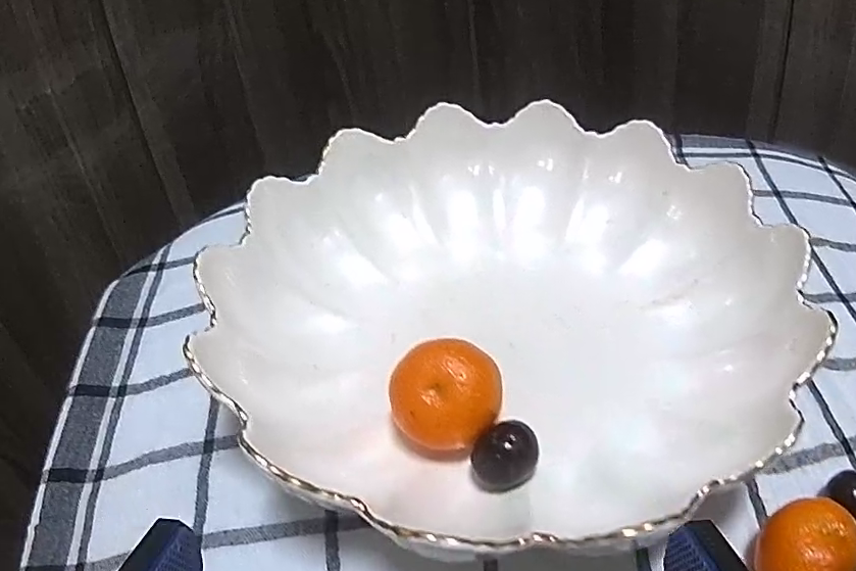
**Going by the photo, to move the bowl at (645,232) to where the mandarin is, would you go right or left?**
left

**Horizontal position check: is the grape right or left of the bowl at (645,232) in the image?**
left

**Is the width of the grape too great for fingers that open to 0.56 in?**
yes

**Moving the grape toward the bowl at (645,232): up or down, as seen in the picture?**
up

